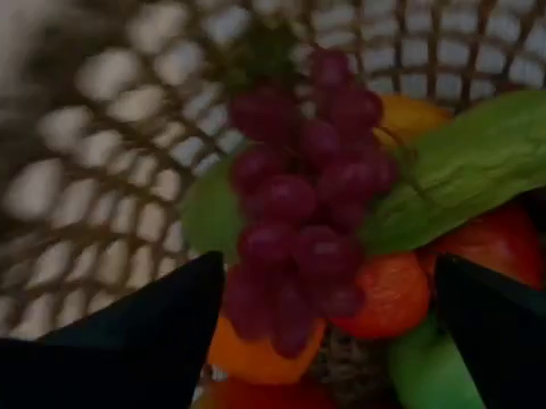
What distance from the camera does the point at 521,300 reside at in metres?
0.07

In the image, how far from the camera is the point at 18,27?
0.27 meters

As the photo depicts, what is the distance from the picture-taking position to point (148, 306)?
74 mm

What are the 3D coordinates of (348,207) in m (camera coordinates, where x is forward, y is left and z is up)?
(0.149, -0.031, -0.001)

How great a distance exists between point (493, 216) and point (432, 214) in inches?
1.28

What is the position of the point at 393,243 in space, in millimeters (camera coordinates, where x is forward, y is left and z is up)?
(163, -55, -18)

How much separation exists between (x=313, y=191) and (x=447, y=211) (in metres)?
0.06

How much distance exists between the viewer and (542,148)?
0.14 meters

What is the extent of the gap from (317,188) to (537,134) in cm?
9.5

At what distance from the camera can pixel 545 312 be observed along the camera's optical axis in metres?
0.06

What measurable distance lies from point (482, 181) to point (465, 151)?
0.049 ft

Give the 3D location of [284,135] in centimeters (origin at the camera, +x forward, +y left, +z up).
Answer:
(15.9, -0.5, 2.9)

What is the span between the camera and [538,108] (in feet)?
0.48

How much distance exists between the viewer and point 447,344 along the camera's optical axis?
166 mm

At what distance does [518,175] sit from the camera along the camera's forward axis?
151 mm

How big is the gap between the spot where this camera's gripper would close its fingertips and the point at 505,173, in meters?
0.10

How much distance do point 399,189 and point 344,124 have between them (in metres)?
0.04

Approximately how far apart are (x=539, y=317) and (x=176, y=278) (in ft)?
0.25

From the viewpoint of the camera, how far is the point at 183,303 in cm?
7.9
